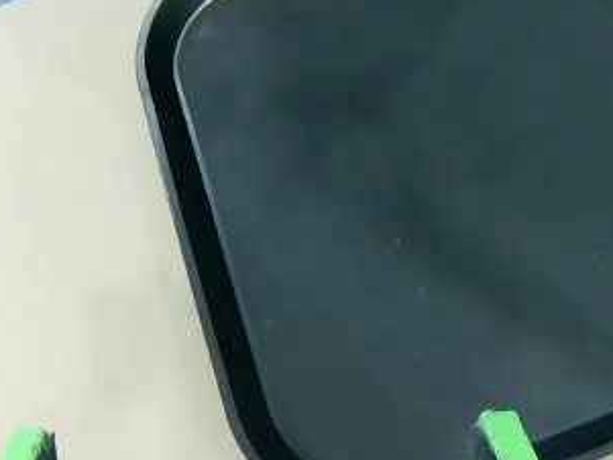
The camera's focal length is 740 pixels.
Looking through the camera, the spot at (430, 204) is about 11.6 in away.
Measured from the camera, the spot at (379, 336) is 11.1 in away.
The segment joining the spot at (379, 336) and the spot at (296, 259) has a length of 1.8 in.
The z-distance from the camera to the spot at (540, 387) is 10.5 in.
The depth of the spot at (402, 39) is 12.5 in.
In this image, the depth of the spot at (296, 259) is roughly 11.6 in.
The z-distance from the camera to the spot at (125, 456) is 11.1 in.
The spot at (275, 420) sits 10.9 in from the camera.
